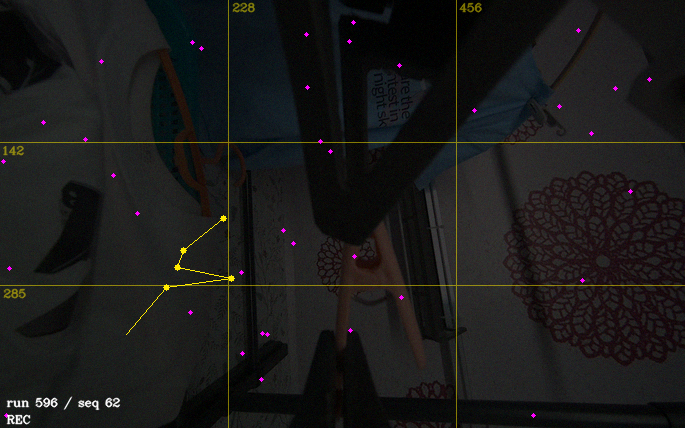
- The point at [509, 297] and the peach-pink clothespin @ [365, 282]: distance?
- 62.9cm.
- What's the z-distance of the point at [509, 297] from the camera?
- 56.4cm.
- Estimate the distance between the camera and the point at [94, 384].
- 16.2cm.
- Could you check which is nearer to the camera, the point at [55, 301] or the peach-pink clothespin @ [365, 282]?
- The peach-pink clothespin @ [365, 282].
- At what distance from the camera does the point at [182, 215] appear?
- 24.2cm.
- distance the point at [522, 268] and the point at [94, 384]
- 71.5cm.
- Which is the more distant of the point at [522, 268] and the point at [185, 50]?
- The point at [522, 268].
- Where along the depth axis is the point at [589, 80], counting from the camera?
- 57.5cm.
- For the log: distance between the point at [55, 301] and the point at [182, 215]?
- 12.0cm.
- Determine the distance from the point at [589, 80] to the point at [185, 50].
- 84.6cm.
